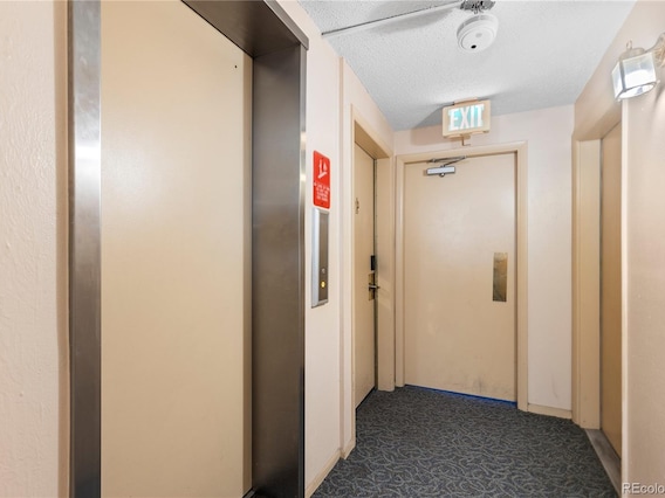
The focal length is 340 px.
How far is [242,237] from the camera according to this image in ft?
5.07

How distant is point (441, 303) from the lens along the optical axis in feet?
10.0

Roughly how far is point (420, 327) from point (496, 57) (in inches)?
84.9

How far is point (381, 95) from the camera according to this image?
8.04ft

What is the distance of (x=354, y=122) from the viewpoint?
2.20 metres

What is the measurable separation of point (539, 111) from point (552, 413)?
7.67 ft

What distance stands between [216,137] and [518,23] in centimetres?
156

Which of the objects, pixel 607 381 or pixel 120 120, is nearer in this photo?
pixel 120 120

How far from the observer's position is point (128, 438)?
1032 millimetres

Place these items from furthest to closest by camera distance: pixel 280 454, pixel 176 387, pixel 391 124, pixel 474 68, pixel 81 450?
pixel 391 124 > pixel 474 68 > pixel 280 454 > pixel 176 387 > pixel 81 450

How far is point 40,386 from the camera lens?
62 centimetres

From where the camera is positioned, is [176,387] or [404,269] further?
[404,269]

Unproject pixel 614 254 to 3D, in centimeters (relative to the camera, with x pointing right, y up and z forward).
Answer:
(178, -3, 220)

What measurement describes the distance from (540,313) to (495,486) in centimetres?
136

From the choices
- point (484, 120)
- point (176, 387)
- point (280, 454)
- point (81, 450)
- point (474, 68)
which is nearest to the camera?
point (81, 450)

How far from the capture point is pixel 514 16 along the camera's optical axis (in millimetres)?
1638

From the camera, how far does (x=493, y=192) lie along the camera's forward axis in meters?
2.87

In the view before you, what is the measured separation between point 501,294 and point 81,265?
2942 millimetres

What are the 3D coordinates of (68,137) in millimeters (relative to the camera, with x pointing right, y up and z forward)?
(-515, 217, 645)

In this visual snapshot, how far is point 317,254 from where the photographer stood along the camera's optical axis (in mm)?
1713

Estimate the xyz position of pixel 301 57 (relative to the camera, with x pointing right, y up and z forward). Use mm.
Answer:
(-143, 863, 1525)

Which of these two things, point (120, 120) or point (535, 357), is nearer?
point (120, 120)

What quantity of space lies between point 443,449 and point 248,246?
1791 millimetres
